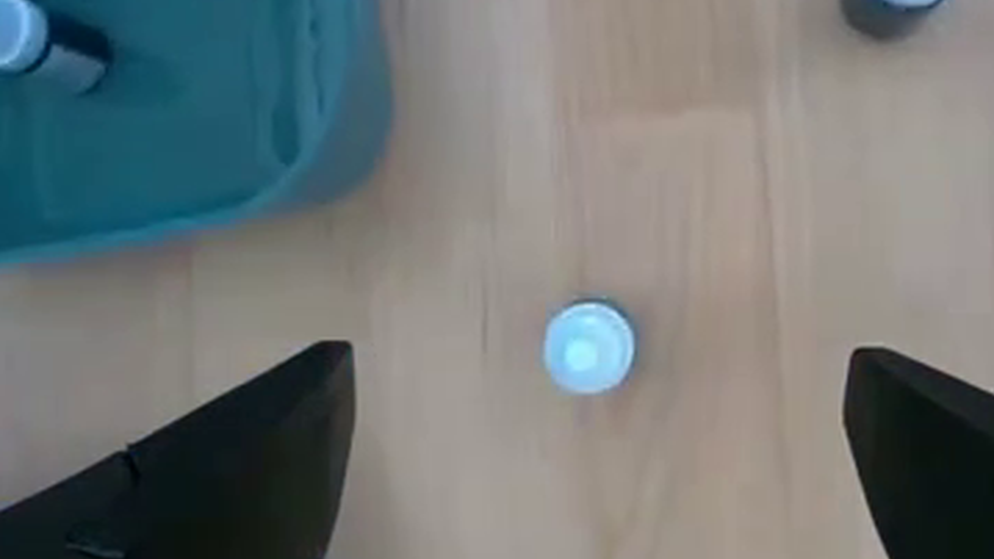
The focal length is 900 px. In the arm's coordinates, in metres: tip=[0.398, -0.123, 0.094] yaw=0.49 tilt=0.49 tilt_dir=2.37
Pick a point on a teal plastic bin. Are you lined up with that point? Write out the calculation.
Teal plastic bin: pixel (189, 81)
Where the gripper would land: (620, 365)
Offset right in the picture ≈ -0.109 m
Offset up in the picture ≈ 0.070 m
Picture right, in the arm's axes = (cos(yaw), sin(yaw)) = (cos(0.49), sin(0.49)) = (0.882, 0.471)
Picture up, in the arm's axes = (-sin(yaw), cos(yaw)) = (-0.471, 0.882)
Move = offset right × picture right + offset up × picture up = -0.109 × (0.882, 0.471) + 0.070 × (-0.471, 0.882) = (-0.129, 0.010) m
New position = tip + move = (0.398, -0.123) + (-0.129, 0.010) = (0.269, -0.113) m
Length of the move = √((-0.129)² + 0.010²) = 0.129 m
Lined up (within 0.02 m)? 0.129 ≥ 0.02, so no
